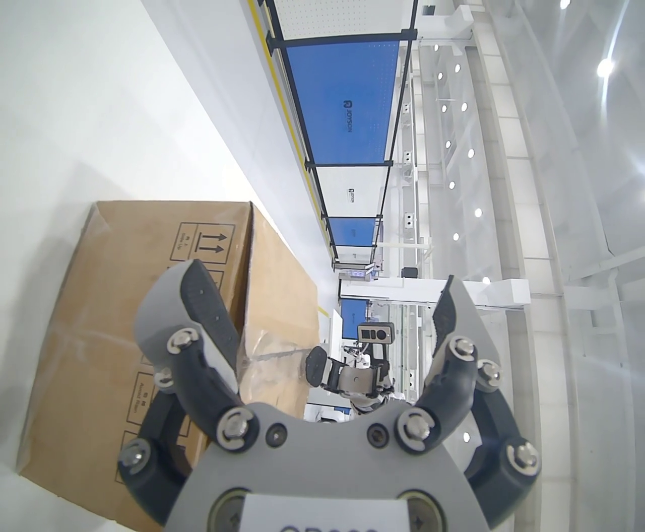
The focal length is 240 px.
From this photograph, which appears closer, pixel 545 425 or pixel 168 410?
pixel 168 410

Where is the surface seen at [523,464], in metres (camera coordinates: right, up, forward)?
(0.050, -0.050, 0.055)

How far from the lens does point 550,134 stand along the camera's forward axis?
168.50 inches

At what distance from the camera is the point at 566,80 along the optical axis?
12.398ft

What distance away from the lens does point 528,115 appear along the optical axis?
4.703 meters

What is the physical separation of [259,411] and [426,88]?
890.4cm

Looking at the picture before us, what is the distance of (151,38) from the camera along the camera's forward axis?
255mm

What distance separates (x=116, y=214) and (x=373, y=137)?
3.007 meters

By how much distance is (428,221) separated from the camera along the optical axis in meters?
6.859

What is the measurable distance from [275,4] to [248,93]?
2.365ft

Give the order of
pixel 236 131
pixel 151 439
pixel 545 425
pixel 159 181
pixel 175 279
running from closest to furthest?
pixel 151 439
pixel 175 279
pixel 159 181
pixel 236 131
pixel 545 425

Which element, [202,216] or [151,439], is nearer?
[151,439]

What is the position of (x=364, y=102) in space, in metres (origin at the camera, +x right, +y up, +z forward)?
(0.365, 1.634, 2.340)

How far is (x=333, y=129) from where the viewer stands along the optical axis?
2.695 metres

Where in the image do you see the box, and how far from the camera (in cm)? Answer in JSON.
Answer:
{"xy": [126, 283], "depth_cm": 18.3}

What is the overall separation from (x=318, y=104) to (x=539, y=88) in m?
5.063

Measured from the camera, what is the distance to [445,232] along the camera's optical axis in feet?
22.029

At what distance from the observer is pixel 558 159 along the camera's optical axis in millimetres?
4179
